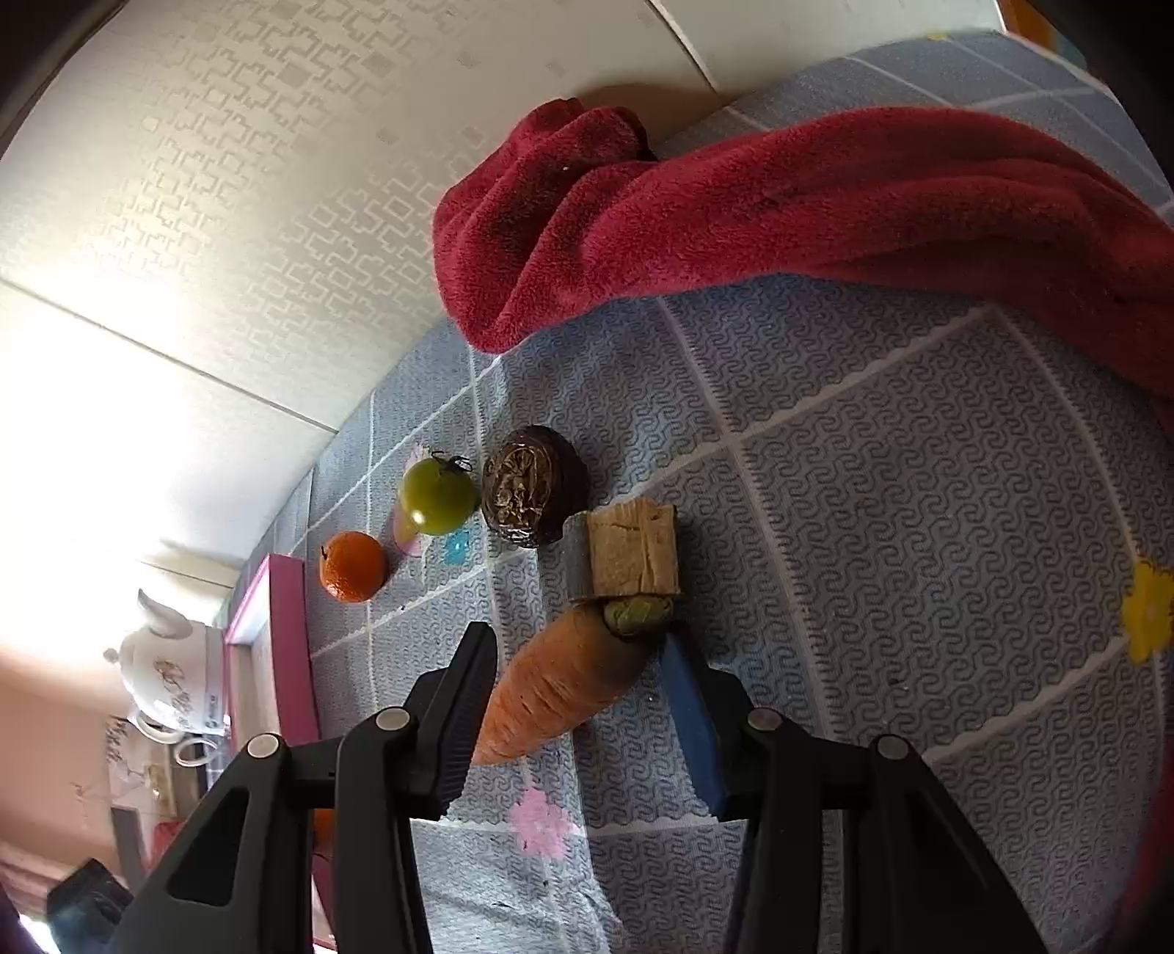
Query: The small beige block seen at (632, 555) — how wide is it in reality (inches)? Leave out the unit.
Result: 1.2
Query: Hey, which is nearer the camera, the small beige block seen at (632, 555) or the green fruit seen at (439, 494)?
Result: small beige block
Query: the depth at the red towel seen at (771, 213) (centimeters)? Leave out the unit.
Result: 10.4
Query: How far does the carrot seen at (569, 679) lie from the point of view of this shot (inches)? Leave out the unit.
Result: 4.4
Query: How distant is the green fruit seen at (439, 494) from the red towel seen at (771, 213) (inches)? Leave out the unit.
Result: 6.3
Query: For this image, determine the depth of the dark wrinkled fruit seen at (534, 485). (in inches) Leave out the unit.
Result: 5.9
